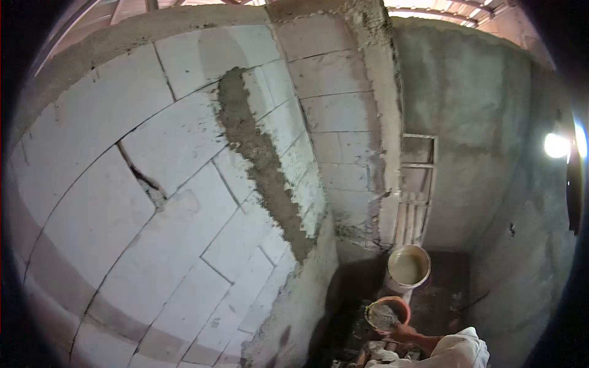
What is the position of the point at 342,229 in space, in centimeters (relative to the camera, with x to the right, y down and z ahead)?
(39.5, 34.5, 149.1)

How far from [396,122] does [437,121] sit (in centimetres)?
133.0

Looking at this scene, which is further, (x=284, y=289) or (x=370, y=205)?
(x=370, y=205)

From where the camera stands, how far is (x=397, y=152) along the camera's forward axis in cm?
82.7

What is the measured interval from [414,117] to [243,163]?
1.835 m

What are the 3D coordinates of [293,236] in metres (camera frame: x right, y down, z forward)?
(-0.005, 0.264, 0.999)

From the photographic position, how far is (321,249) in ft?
4.474

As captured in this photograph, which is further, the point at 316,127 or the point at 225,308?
the point at 316,127

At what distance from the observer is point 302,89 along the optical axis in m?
0.862

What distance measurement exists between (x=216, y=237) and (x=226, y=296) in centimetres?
26.0

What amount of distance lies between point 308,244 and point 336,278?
1.944m

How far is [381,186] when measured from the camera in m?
1.030

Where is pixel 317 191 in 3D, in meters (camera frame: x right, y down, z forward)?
(0.149, 0.024, 1.219)

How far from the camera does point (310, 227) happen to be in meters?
1.170

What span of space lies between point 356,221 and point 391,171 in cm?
55.4

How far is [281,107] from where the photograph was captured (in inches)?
31.46

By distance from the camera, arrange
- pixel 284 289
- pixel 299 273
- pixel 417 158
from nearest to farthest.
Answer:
pixel 284 289 → pixel 299 273 → pixel 417 158

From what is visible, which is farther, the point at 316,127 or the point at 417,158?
the point at 417,158

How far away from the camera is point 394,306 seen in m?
0.953

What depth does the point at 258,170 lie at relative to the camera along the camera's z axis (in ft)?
2.304

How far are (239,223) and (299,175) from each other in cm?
45.5

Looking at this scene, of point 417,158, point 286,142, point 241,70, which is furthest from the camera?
point 417,158

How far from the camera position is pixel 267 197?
769 mm
